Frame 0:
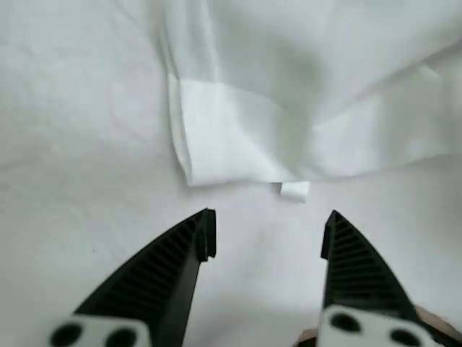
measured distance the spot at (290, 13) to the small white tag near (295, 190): 83mm.
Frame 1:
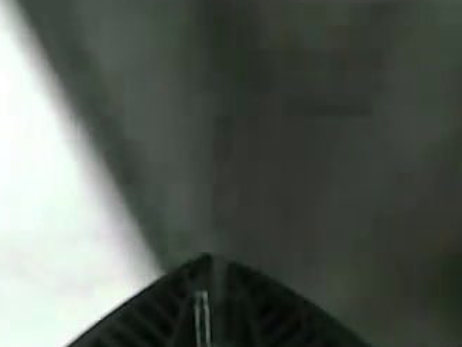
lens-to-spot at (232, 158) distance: 147mm.
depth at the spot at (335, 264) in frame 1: 152mm.
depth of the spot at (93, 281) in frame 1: 162mm.
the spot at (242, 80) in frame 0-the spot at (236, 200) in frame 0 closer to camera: The spot at (242, 80) in frame 0.
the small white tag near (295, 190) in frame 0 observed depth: 170mm.
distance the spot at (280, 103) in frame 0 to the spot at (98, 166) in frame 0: 95mm.
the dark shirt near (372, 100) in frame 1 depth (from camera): 143mm.
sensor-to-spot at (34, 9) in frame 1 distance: 141mm.
